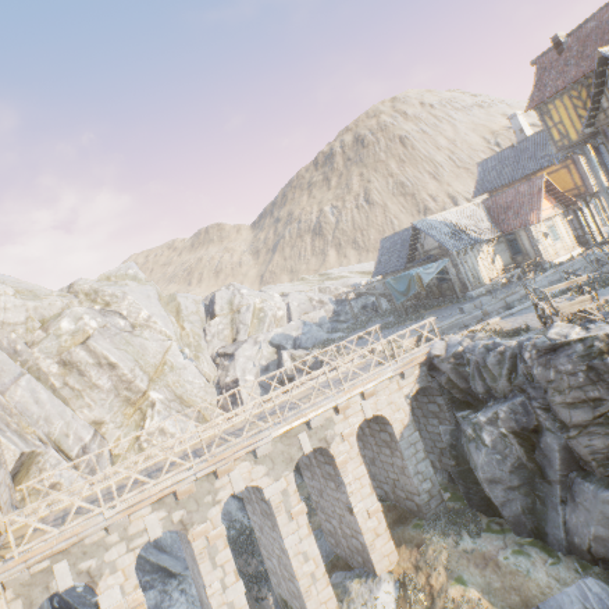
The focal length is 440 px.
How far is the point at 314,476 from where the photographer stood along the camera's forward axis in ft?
68.4

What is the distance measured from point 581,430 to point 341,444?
809 cm

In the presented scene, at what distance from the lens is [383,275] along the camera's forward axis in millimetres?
40259

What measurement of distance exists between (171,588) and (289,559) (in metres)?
7.02

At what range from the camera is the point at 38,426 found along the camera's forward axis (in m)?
23.4

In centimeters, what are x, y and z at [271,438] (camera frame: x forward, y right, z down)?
(1711, -128, 484)

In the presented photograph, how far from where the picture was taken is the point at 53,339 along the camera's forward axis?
2912cm

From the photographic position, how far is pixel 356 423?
1914cm

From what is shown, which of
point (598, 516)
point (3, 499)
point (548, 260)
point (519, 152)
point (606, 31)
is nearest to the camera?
point (598, 516)

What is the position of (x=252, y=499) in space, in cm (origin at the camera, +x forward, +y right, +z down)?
(1929, -224, 788)

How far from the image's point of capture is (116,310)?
35.2 m

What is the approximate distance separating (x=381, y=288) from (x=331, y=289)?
5638 mm

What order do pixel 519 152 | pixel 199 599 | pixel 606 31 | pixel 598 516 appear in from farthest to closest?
pixel 519 152
pixel 606 31
pixel 199 599
pixel 598 516

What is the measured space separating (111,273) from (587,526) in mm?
36585

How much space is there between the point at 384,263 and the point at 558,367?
25124mm

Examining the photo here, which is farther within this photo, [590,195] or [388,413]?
[590,195]

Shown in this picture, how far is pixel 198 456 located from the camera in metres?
17.2

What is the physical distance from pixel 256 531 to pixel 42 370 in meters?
17.1

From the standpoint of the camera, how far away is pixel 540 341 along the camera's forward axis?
16.1m

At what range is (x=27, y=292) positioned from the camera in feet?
107

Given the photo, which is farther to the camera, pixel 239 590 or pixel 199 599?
pixel 199 599

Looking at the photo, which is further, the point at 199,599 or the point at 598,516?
the point at 199,599

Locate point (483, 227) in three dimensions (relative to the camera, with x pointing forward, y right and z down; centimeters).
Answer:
(3459, 1339, -603)
